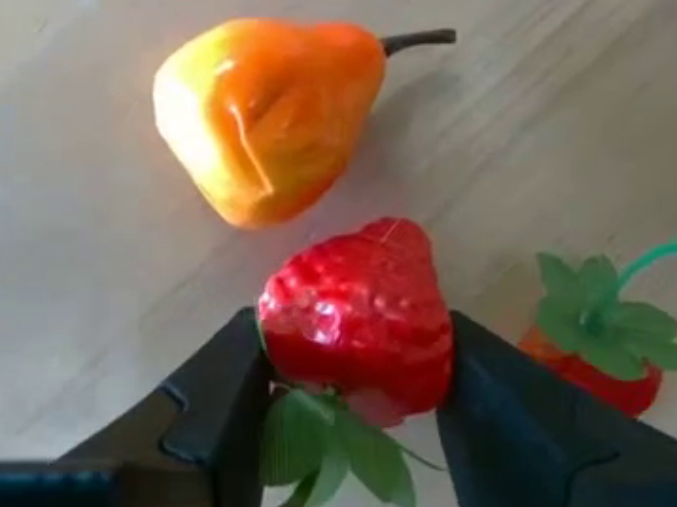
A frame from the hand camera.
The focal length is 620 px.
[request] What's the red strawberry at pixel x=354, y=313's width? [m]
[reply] 0.027
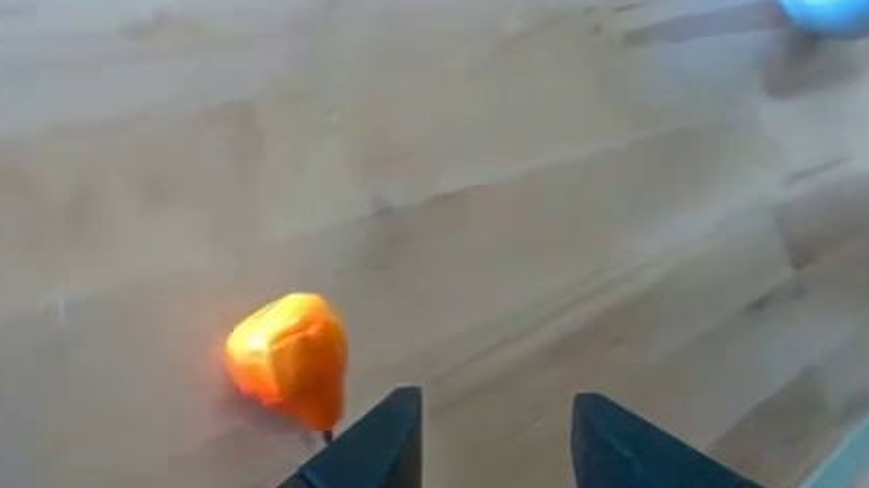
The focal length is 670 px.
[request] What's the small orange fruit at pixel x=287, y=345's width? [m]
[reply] 0.030
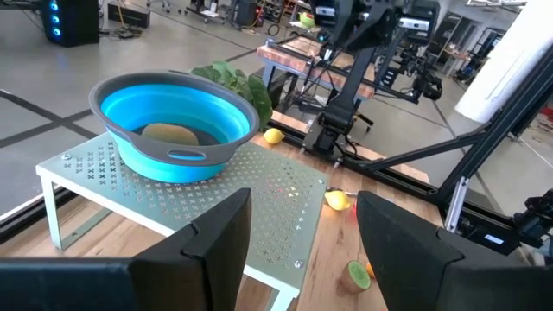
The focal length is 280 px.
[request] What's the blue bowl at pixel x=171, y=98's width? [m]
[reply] 0.168
